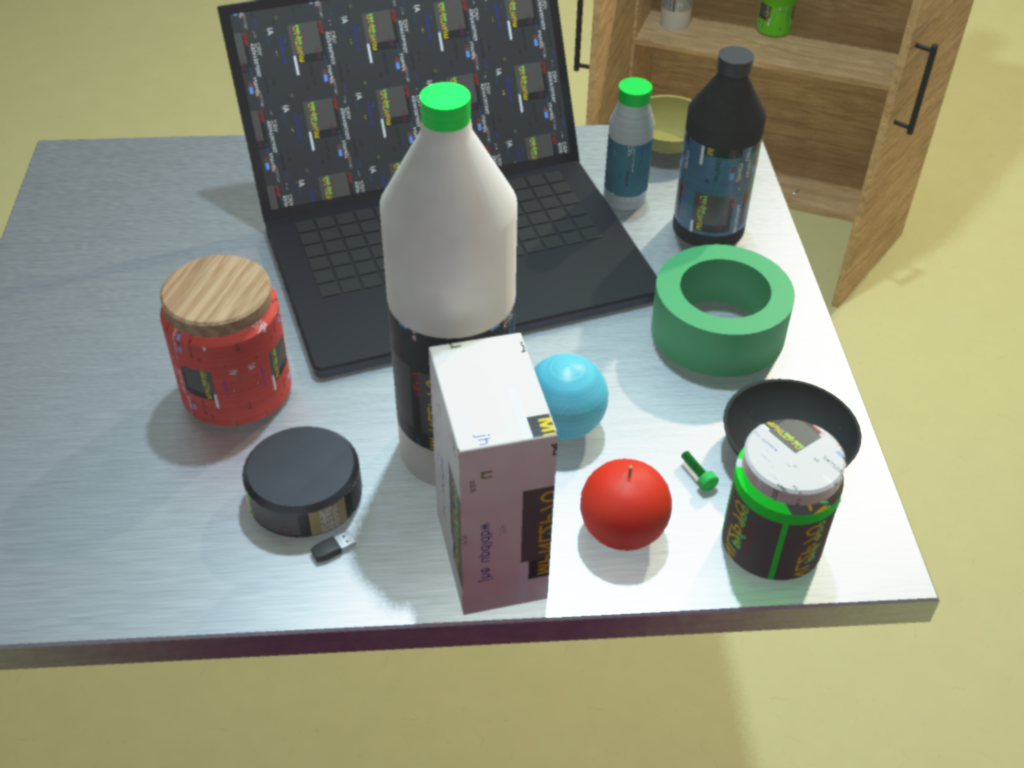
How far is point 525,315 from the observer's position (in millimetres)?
1016

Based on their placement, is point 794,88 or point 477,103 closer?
point 477,103

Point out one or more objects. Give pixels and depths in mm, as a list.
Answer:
- jar [225, 340]: 870 mm
- box [493, 471]: 714 mm

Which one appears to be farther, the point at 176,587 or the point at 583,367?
the point at 583,367

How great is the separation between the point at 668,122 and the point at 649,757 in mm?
857

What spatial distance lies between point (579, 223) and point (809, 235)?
4.654ft

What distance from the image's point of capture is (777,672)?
169.3 cm

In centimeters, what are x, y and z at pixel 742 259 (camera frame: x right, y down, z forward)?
(19.8, -10.7, 101.6)

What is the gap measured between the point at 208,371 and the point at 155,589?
0.17 m

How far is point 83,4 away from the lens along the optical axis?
120.11 inches

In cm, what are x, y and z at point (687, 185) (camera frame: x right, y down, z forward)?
(15.9, -17.9, 107.0)

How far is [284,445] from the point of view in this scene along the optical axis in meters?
0.88

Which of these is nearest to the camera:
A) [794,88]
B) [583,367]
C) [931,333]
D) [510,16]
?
[583,367]

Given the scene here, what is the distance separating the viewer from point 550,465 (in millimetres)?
724

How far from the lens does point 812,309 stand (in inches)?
41.10

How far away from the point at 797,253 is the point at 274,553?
55.7cm

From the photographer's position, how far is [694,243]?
1.10 metres

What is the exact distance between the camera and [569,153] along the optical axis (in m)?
1.18
